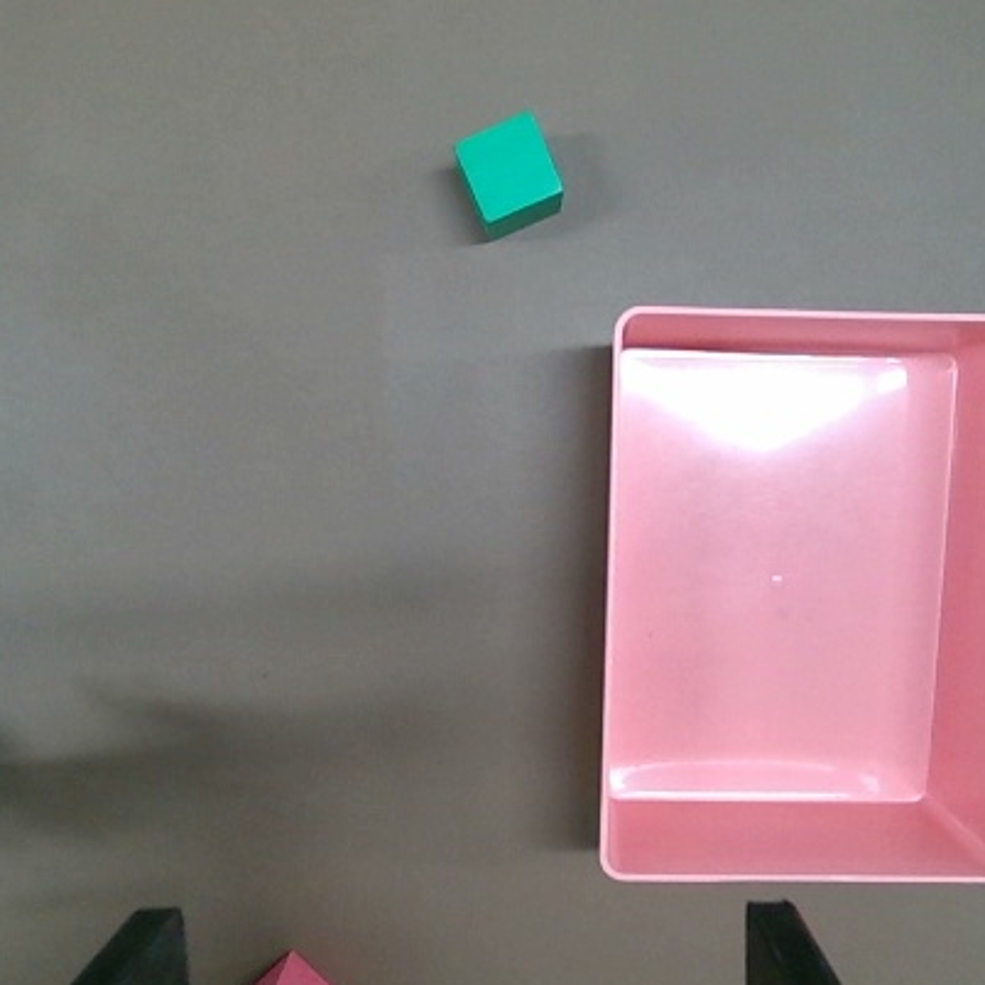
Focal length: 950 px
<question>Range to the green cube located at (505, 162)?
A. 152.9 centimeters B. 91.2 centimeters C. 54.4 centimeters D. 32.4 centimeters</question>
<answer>C. 54.4 centimeters</answer>
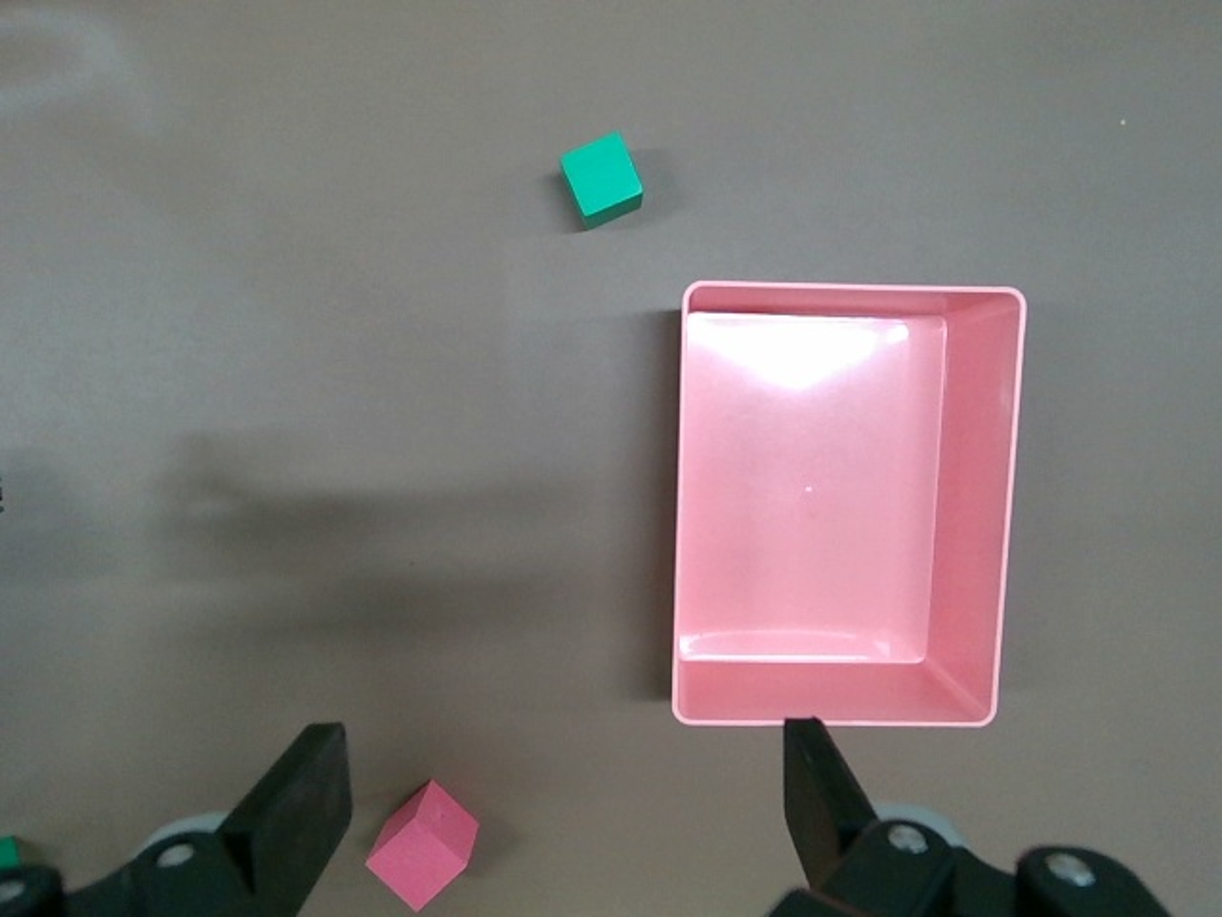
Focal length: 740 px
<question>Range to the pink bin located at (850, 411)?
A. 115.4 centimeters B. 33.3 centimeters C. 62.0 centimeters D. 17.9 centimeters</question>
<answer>C. 62.0 centimeters</answer>
